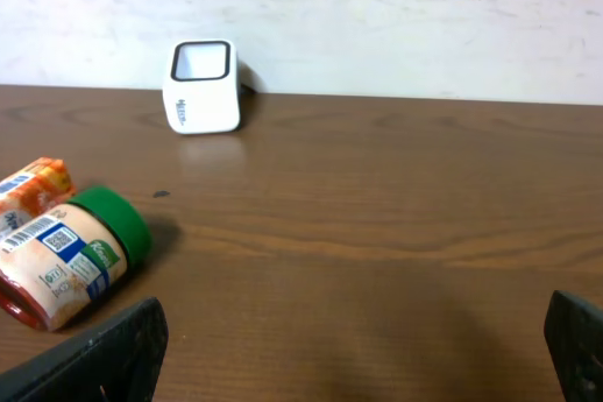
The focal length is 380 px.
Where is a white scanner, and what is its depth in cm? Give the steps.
Pixel: (201, 87)
Edge pixels: (162, 88), (240, 85)
Span in pixels = √((240 - 162)² + (88 - 85)²) = 78 px
True span ≈ 8.9 cm
Depth = focal length · true span / span in pixels = 380 · 8.9 / 78 = 43.4 cm
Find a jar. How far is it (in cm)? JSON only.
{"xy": [61, 256], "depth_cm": 23.2}
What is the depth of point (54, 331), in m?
0.25
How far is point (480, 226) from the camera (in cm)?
34.1
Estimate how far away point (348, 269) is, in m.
0.30
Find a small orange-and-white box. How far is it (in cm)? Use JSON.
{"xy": [22, 192], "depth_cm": 30.2}
